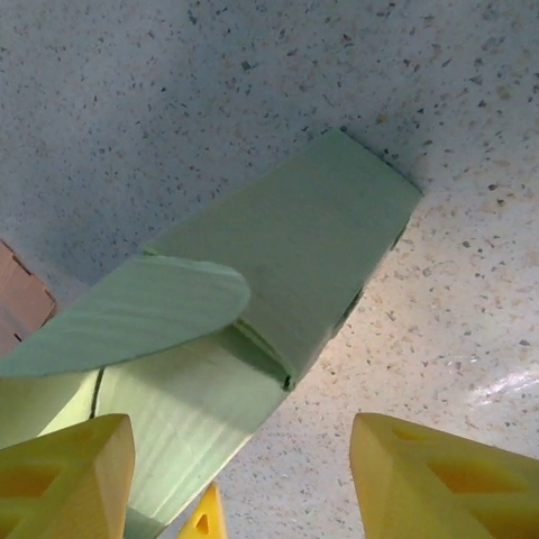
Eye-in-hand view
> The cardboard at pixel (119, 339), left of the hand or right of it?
left
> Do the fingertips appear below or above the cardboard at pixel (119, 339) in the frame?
below
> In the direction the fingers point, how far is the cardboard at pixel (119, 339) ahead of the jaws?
9 mm
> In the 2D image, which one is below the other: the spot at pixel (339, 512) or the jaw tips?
the spot at pixel (339, 512)
